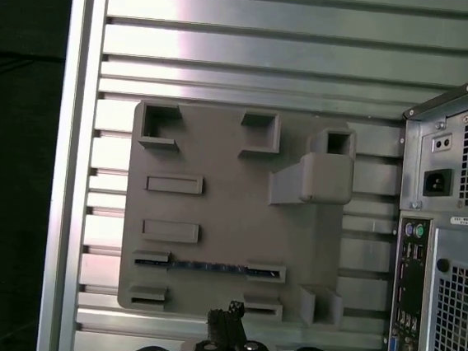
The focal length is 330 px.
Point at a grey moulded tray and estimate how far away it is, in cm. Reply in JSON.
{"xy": [210, 241], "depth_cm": 32.6}
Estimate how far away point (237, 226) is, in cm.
32.6
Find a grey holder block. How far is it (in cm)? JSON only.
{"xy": [322, 306], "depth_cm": 30.6}
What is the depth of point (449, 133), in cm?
28.6
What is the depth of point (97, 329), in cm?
33.2
